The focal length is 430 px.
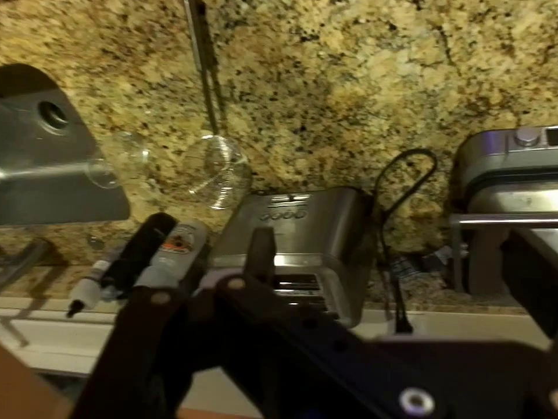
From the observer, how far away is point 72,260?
1253mm

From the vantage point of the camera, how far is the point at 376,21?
1.971 ft

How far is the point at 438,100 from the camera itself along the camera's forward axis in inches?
25.33

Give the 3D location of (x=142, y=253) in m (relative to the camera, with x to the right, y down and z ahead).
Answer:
(-0.283, 0.092, 0.917)

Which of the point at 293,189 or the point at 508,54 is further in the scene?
the point at 293,189

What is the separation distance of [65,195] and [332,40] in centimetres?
97.2

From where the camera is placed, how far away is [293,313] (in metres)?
0.095

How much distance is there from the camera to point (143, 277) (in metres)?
0.866

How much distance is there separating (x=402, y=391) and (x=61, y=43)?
0.896 m

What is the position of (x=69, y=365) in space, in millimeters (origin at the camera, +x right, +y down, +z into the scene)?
(-500, 375, 1065)

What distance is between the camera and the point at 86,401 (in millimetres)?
80

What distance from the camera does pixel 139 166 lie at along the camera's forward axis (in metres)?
0.928

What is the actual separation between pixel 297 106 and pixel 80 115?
462 millimetres

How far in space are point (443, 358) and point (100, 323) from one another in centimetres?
105.3

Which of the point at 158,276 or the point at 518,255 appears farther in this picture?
the point at 158,276

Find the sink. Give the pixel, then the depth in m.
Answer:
(13, 152), 1.439 m

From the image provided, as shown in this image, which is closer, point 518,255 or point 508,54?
point 518,255

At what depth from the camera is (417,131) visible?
0.686 metres
